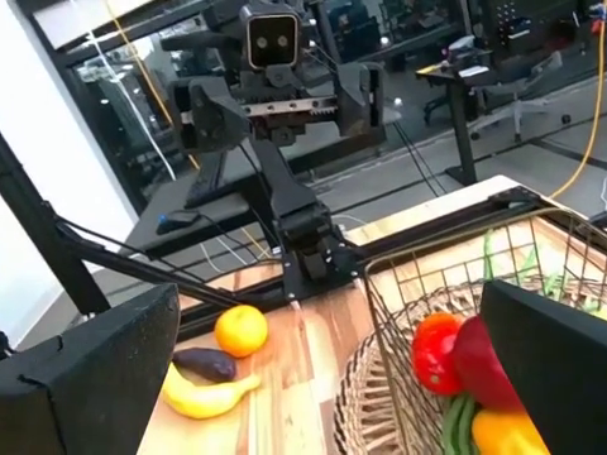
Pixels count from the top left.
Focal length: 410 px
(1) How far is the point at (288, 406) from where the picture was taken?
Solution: 0.49 m
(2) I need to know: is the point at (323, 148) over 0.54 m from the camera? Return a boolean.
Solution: true
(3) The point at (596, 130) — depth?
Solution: 2.71 m
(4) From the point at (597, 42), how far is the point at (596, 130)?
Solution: 0.80 m
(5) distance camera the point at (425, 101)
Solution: 3.58 m
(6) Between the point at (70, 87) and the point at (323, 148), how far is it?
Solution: 3.25 m
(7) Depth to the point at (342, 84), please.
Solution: 0.36 m
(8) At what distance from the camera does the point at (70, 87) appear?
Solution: 3.36 m
